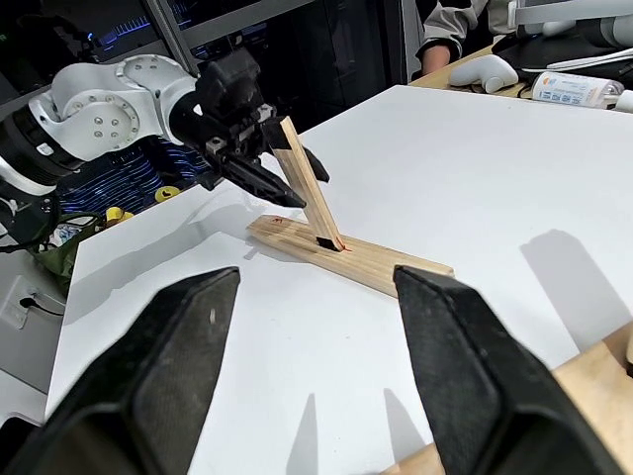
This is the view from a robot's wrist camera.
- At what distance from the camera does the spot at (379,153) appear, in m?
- about 0.449m
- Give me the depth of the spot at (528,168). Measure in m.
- about 0.328m
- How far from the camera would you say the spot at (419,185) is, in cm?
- about 36.2cm
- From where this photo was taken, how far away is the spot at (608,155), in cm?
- about 30.8cm
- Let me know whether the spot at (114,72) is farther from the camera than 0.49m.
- no
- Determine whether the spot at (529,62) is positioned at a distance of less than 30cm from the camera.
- no
